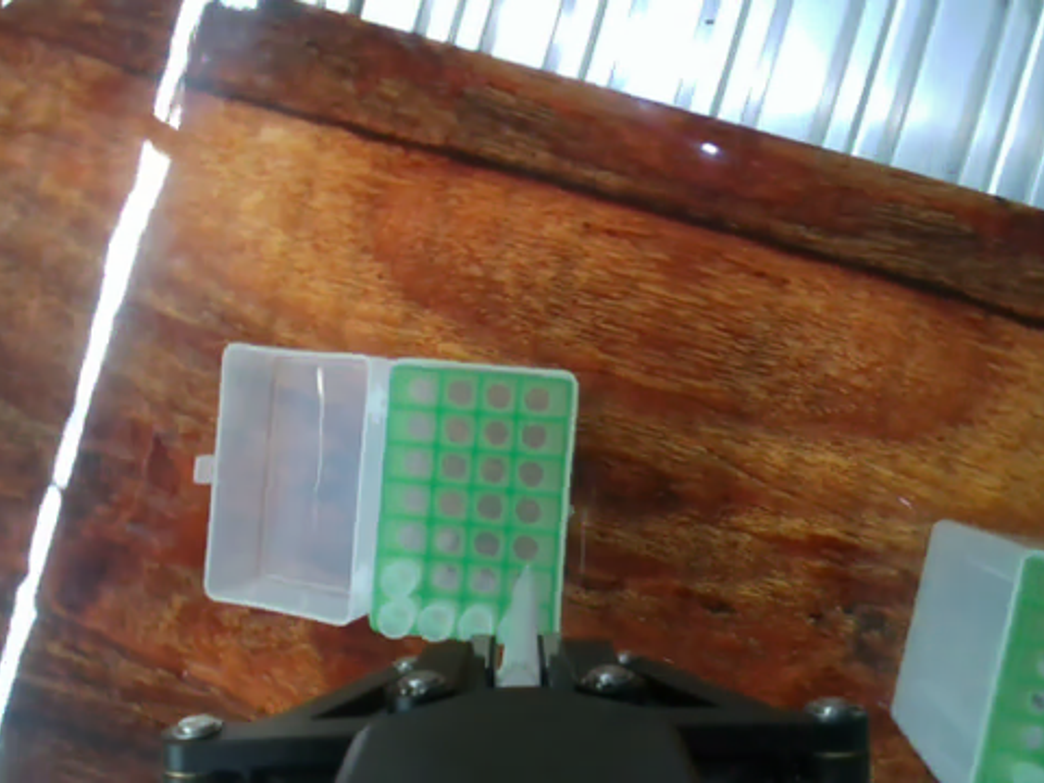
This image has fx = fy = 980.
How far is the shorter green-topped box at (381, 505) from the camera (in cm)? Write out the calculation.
Real size ≈ 12.0 cm
Endpoints: (372, 626), (393, 361)
Apparent size = √((393 - 372)² + (626 - 361)²) = 266 px
Depth = focal length × real size / apparent size = 980 × 12.0 / 266 = 44.2 cm
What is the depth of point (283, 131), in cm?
58.2
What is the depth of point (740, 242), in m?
0.570
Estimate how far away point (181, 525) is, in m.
0.590
